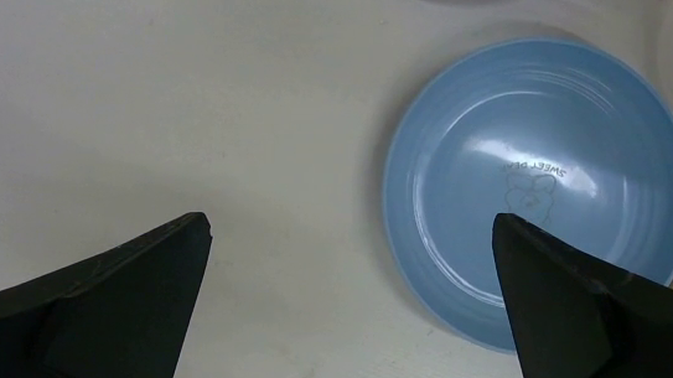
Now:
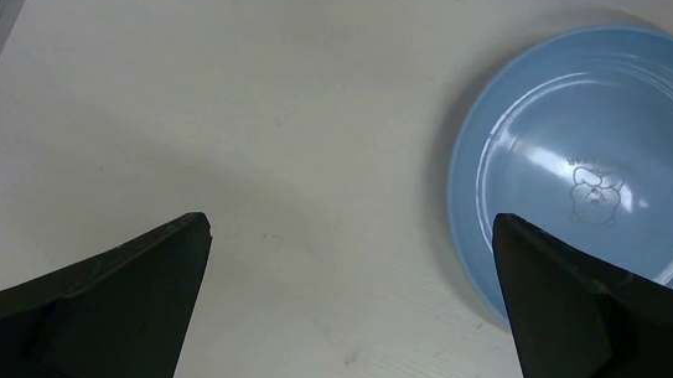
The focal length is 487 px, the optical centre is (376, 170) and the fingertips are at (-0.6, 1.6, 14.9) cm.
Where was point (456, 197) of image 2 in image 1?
[391, 210]
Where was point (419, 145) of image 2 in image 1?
[356, 163]
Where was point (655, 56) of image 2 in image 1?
[573, 64]
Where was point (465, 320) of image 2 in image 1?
[416, 328]
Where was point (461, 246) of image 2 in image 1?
[400, 257]
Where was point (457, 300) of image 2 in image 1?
[407, 309]
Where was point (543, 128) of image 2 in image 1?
[473, 138]
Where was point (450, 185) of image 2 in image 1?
[385, 199]
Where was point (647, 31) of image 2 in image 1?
[563, 41]
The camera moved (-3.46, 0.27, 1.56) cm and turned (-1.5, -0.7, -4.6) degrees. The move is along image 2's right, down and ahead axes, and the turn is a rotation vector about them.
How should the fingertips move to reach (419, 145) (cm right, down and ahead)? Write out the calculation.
Same point in image 1: (356, 163)
Lens distortion: small
Without the rotation = (356, 163) rotated by (1.5, 0.7, 4.6) degrees = (363, 149)
Disparity in x = 363 - 419 = -56 px
Pixels from centre = 363 - 376 = -13 px
Depth = (focal length · move right - pixels from centre · move ahead) / disparity = (487 · (-3.46) - (-13) · 1.56) / (-56) = (-1685.02 - (-20.28)) / (-56) = -1664.74 / (-56) = 29.7 cm
Right of the camera = (x - centre x) · depth / focal length = (419 - 376) · 29.7 / 487 = 2.6 cm
Down from the camera = (y - centre y) · depth / focal length = (145 - 170) · 29.7 / 487 = -1.5 cm
From the fingertips = (right, down, depth) - fingertips = (2.6, -1.5, 29.7) - (-0.6, 1.6, 14.9) = (3.2, -3.1, 14.8) cm
Between the fingers? no
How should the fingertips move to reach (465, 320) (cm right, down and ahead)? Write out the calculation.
Same point in image 1: (416, 328)
Lens distortion: small
Without the rotation = (416, 328) rotated by (1.5, 0.7, 4.6) degrees = (409, 317)
Disparity in x = 409 - 465 = -56 px
Pixels from centre = 409 - 376 = 33 px
Depth = (focal length · move right - pixels from centre · move ahead) / disparity = (487 · (-3.46) - 33 · 1.56) / (-56) = (-1685.02 - 51.48) / (-56) = -1736.5 / (-56) = 31.0 cm
Right of the camera = (x - centre x) · depth / focal length = (465 - 376) · 31.0 / 487 = 5.7 cm
Down from the camera = (y - centre y) · depth / focal length = (320 - 170) · 31.0 / 487 = 9.5 cm
From the fingertips = (right, down, depth) - fingertips = (5.7, 9.5, 31.0) - (-0.6, 1.6, 14.9) = (6.3, 7.9, 16.1) cm
Between the fingers? no
